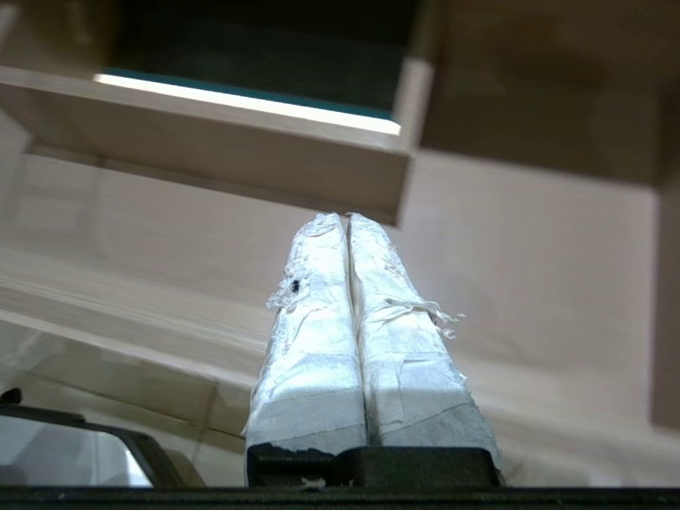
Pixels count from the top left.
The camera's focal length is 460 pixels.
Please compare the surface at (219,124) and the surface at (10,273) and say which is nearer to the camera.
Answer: It looks like the surface at (219,124) is nearer.
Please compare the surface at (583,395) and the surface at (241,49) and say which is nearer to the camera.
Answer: It looks like the surface at (583,395) is nearer.
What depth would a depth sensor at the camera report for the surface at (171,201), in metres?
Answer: Approximately 0.460 m.
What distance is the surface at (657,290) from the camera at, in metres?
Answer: About 0.429 m.
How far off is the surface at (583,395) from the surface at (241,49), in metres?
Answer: Estimated: 0.513 m.
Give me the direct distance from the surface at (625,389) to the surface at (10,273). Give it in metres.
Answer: It comes to 0.577 m.
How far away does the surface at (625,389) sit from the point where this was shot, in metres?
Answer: Roughly 0.408 m from the viewpoint.
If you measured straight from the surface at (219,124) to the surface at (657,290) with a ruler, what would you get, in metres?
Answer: approx 0.405 m
